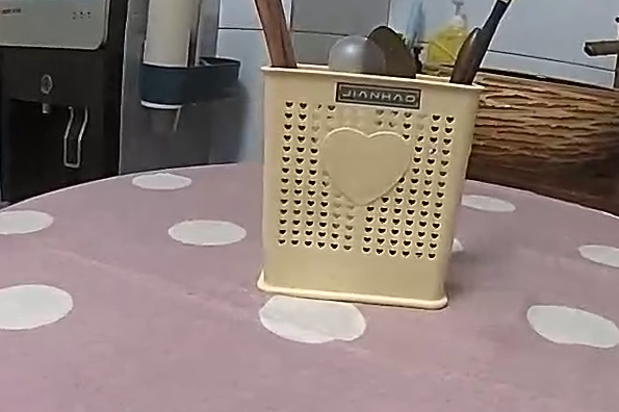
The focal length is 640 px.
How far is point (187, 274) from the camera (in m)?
0.46
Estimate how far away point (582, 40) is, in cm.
119.5
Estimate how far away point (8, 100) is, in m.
1.04
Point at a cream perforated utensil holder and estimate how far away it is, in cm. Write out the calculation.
Pixel: (367, 158)
Opposite edges: (350, 300), (372, 75)
Size in pixels = √((372 - 350)² + (300 - 75)²) = 226 px
Actual size ≈ 15.3 cm
Distance from the camera = focal length · actual size / size in pixels = 640 · 15.3 / 226 = 43.3 cm
